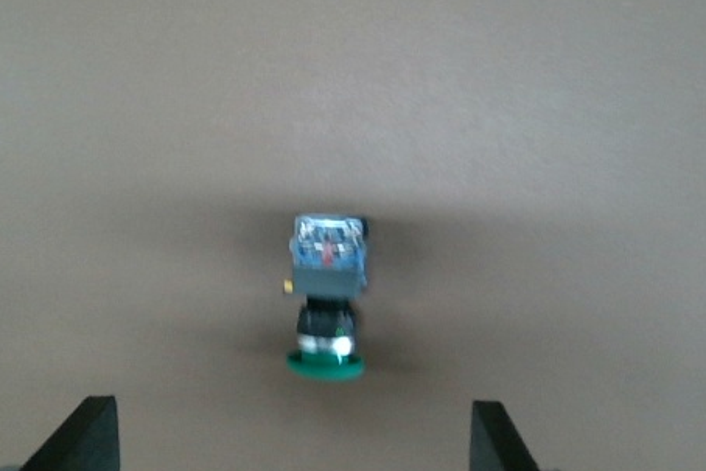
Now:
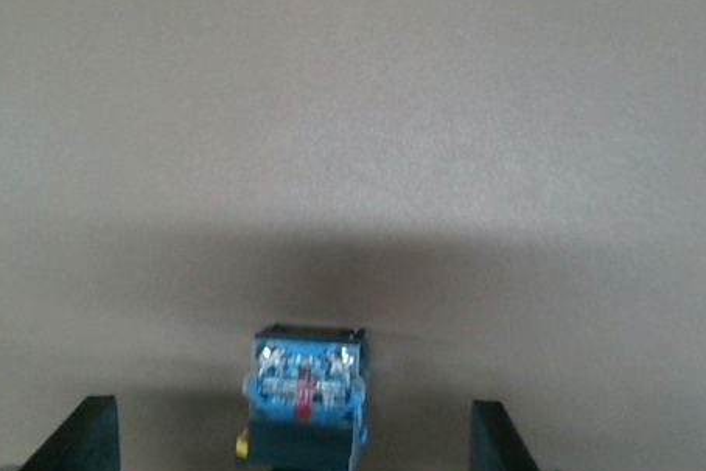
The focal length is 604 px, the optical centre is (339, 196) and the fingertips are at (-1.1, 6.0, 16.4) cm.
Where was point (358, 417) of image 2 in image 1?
[361, 266]
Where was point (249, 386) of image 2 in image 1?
[293, 246]
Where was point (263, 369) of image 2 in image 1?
[301, 235]
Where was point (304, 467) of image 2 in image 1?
[327, 294]
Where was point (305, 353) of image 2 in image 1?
[328, 226]
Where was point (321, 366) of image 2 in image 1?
[338, 233]
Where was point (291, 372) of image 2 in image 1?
[320, 238]
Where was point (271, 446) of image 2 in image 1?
[307, 283]
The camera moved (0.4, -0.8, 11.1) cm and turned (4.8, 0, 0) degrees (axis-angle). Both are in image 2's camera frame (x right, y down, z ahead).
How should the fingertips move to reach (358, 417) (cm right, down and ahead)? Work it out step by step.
Same point in image 1: (361, 266)
Lens distortion: small
Corrected for the turn = (361, 266) rotated by (-4.8, 0, 0) degrees = (361, 318)
Disparity in y = 318 - 417 = -99 px
Pixels from centre = 318 - 196 = 122 px
Depth = (focal length * move down - pixels from centre * move ahead) / disparity = (604 * (-0.8) - 122 * 11.1) / (-99) = (-483.2 - 1354.2) / (-99) = -1837.4 / (-99) = 18.6 cm
Right of the camera = (x - centre x) * depth / focal length = (358 - 339) * 18.6 / 604 = 0.6 cm
Down from the camera = (y - centre y) * depth / focal length = (417 - 196) * 18.6 / 604 = 6.8 cm
Offset = (right, down, depth) - fingertips = (0.6, 6.8, 18.6) - (-1.1, 6.0, 16.4) = (1.7, 0.8, 2.2) cm
Between the fingers? no
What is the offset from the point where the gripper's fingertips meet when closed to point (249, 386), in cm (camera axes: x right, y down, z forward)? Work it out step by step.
Same point in image 1: (293, 246)
Lens distortion: small
Corrected for the turn = (293, 246) rotated by (-4.8, 0, 0) degrees = (293, 297)
Disparity in y = 297 - 386 = -89 px
Pixels from centre = 297 - 196 = 101 px
Depth = (focal length * move down - pixels from centre * move ahead) / disparity = (604 * (-0.8) - 101 * 11.1) / (-89) = (-483.2 - 1121.1) / (-89) = -1604.3 / (-89) = 18.0 cm
Right of the camera = (x - centre x) * depth / focal length = (249 - 339) * 18.0 / 604 = -2.7 cm
Down from the camera = (y - centre y) * depth / focal length = (386 - 196) * 18.0 / 604 = 5.7 cm
Offset = (right, down, depth) - fingertips = (-2.7, 5.7, 18.0) - (-1.1, 6.0, 16.4) = (-1.6, -0.3, 1.6) cm
Between the fingers? no
